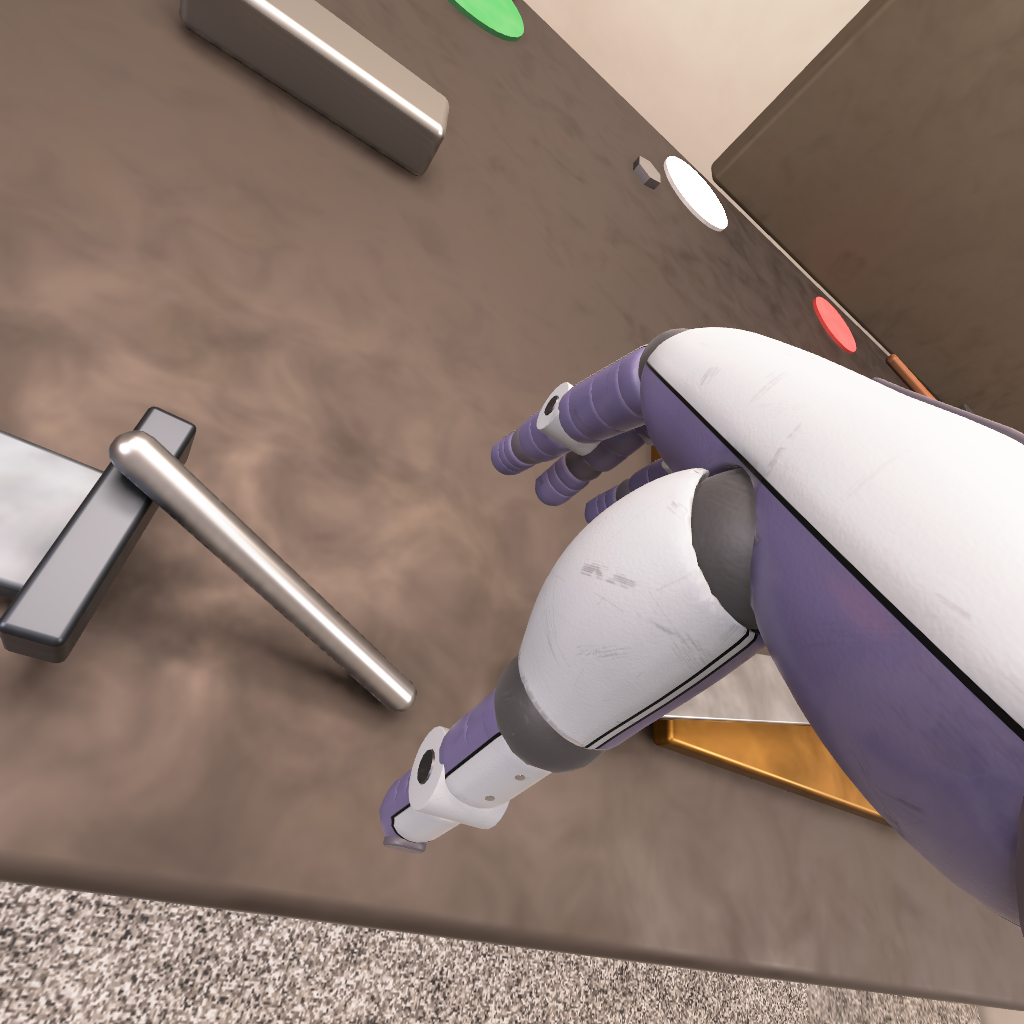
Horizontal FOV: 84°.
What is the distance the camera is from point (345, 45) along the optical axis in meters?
0.437

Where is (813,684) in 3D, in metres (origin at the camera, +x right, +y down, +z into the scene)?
(0.033, 0.019, 0.062)

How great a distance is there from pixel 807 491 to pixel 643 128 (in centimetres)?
109.1

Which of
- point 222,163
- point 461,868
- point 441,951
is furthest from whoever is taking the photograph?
point 441,951

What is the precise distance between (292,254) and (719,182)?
0.946m

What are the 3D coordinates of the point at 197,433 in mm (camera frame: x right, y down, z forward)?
(-166, -41, 297)

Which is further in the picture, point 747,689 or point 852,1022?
point 852,1022

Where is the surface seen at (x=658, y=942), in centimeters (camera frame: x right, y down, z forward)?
(8.6, 25.2, 32.9)

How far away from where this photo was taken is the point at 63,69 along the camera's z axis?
1.119ft

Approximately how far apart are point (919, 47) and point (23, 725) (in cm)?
128.5

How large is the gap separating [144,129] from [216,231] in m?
0.080

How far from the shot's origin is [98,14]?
37.4 centimetres

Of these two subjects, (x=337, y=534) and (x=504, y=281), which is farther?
(x=504, y=281)

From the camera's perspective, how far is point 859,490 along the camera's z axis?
6.3 cm

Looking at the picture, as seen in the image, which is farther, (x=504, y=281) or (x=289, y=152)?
(x=504, y=281)

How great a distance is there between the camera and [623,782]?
362 millimetres

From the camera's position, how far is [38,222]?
29.4cm

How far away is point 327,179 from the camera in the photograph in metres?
0.437

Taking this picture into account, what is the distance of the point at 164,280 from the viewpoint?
322 mm

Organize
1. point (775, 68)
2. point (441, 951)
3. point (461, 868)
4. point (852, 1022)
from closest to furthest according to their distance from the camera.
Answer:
point (461, 868)
point (441, 951)
point (852, 1022)
point (775, 68)

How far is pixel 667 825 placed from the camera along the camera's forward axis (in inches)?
14.50

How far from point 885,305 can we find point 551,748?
55.87 inches

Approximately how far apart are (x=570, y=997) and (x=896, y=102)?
1725 millimetres
